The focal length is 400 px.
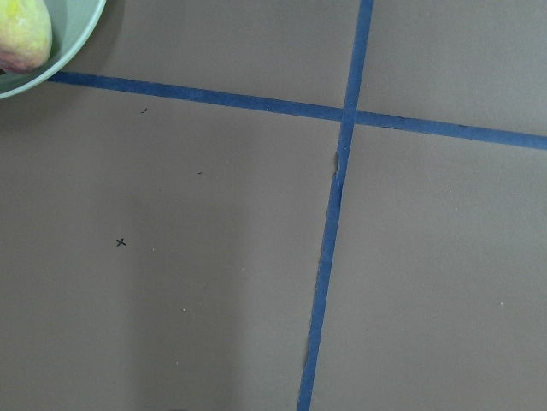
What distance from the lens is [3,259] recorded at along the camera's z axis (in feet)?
1.060

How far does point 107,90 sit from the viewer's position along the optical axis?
31.2 cm

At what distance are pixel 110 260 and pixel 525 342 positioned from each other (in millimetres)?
345

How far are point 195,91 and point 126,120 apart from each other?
59 millimetres

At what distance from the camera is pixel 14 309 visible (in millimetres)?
326

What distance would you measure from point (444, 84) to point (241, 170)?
0.172m

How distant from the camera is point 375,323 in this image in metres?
0.322

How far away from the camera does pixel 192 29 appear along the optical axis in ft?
1.010

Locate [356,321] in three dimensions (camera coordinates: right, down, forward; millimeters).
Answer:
(67, 95, 322)

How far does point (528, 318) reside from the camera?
0.320 meters

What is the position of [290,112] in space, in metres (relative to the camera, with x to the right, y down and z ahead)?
(0.012, -0.072, 0.311)

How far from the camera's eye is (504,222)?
31.4cm

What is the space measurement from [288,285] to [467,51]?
0.757ft

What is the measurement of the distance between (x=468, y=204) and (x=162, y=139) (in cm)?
24.8

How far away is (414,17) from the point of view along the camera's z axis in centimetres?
30.5

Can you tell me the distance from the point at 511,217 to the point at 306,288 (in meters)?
0.173

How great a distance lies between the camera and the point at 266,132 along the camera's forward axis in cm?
31.2

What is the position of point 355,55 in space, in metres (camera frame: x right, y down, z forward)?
(0.063, -0.116, 0.307)
